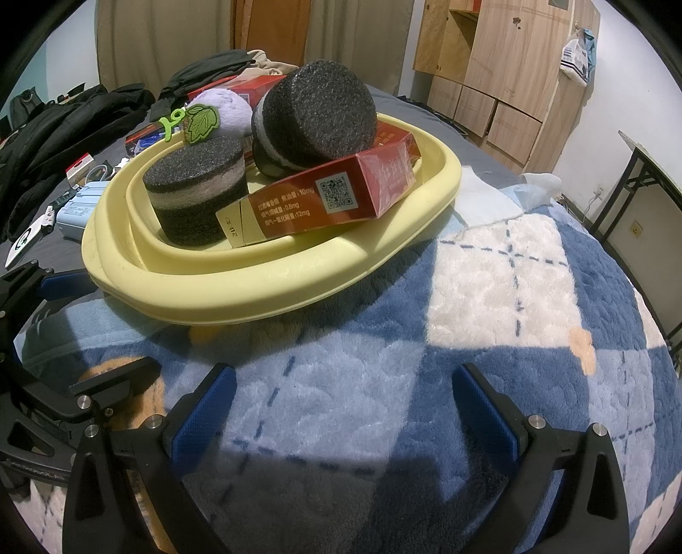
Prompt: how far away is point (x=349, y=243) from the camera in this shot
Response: From the lens, point (x=349, y=243) is about 0.091 metres away.

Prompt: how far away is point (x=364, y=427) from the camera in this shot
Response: From the lens, point (x=364, y=427) is about 0.084 metres away.

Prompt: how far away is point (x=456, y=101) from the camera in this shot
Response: From the lens, point (x=456, y=101) is about 1.335 metres away.

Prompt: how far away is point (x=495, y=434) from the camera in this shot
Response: From the lens, point (x=495, y=434) is about 0.062 metres away.

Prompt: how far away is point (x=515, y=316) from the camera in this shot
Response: From the lens, point (x=515, y=316) is about 0.111 metres away.

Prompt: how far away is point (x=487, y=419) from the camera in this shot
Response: From the lens, point (x=487, y=419) is about 0.068 metres away.

